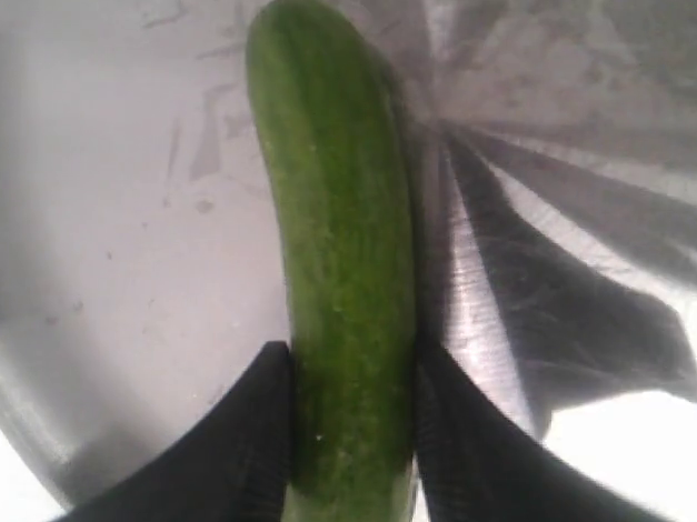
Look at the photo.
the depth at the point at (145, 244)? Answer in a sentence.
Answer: The camera sees the point at (145, 244) at a depth of 135mm.
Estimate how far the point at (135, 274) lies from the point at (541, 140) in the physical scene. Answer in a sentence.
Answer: The point at (541, 140) and the point at (135, 274) are 99mm apart.
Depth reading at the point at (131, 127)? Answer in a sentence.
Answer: The range from the camera to the point at (131, 127) is 130mm.
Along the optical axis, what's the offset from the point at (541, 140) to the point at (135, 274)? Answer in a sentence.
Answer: The point at (135, 274) sits deeper in the scene than the point at (541, 140), by 31mm.
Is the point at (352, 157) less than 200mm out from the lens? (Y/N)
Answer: Y
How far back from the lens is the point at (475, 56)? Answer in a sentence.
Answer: From the lens, the point at (475, 56) is about 106mm away.
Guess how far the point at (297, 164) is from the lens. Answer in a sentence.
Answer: The camera is separated from the point at (297, 164) by 98mm.
